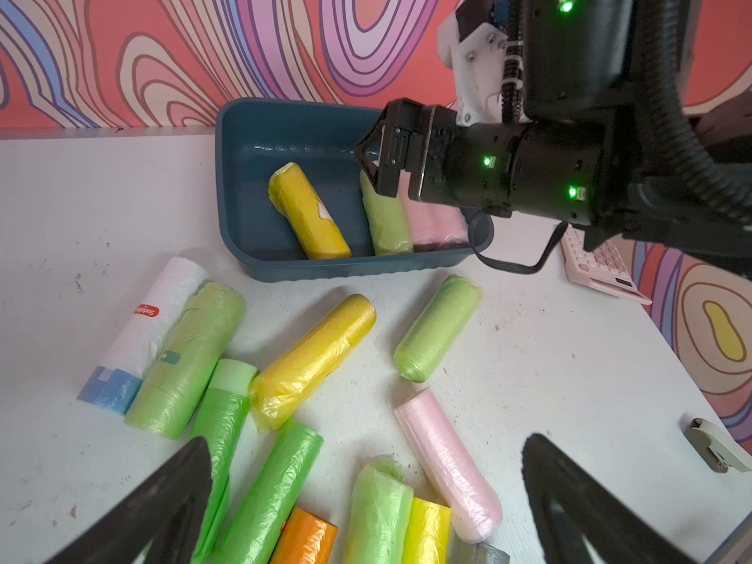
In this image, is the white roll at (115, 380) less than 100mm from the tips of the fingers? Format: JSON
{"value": false}
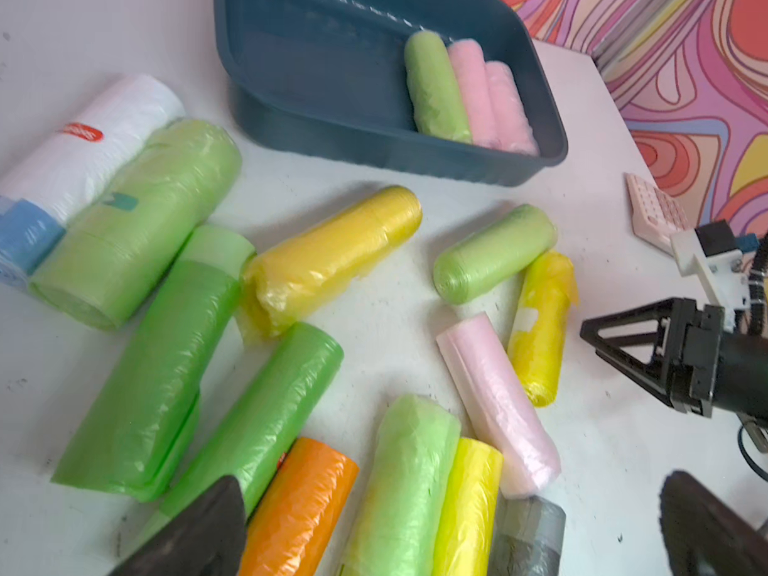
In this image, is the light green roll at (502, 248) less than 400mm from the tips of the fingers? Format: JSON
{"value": true}
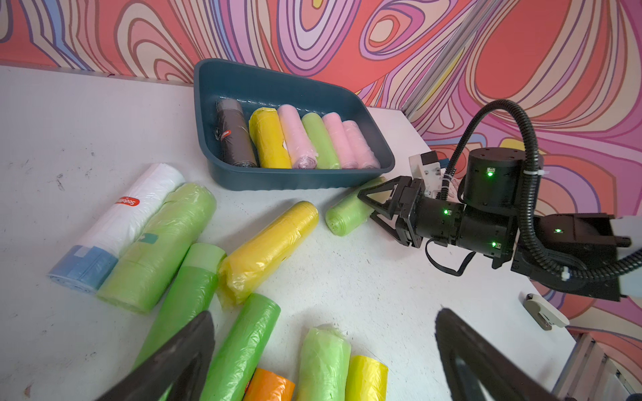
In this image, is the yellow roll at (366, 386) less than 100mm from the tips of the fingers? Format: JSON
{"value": false}
